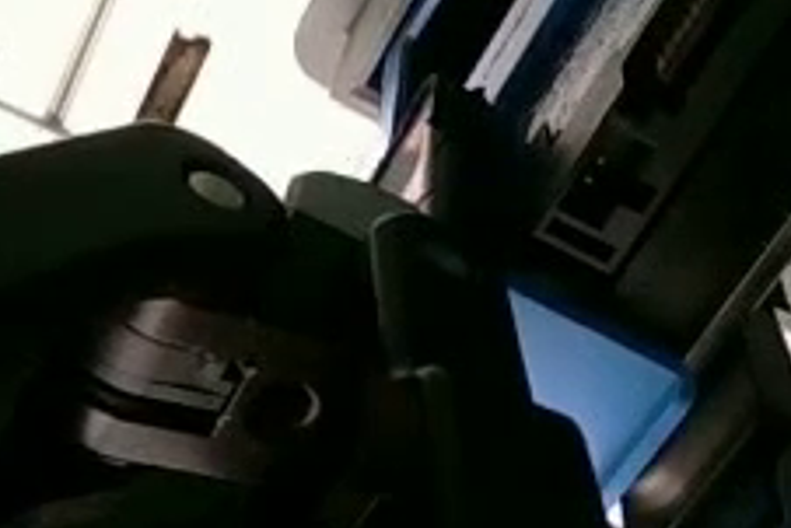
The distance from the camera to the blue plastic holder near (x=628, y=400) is 0.128m.
